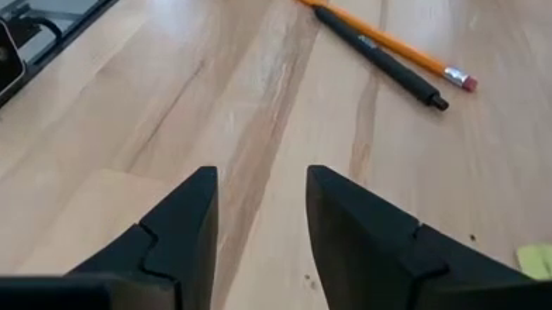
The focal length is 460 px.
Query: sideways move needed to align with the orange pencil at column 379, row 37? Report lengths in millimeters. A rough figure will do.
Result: right: 104 mm
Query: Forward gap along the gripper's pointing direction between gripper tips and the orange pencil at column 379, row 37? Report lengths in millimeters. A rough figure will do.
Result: 221 mm
